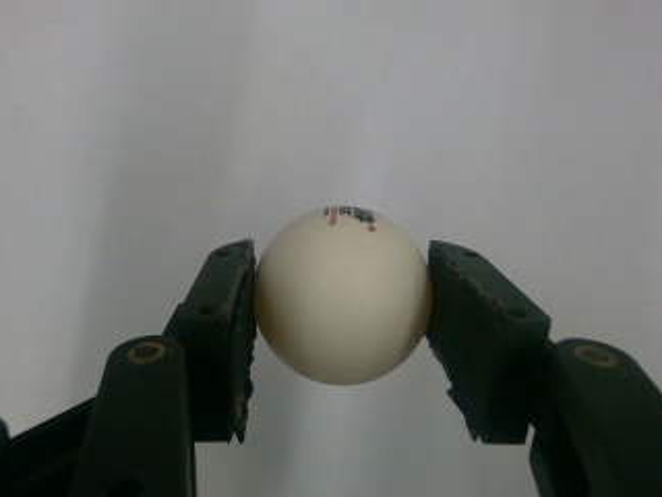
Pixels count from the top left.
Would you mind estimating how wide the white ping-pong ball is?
3.3 cm

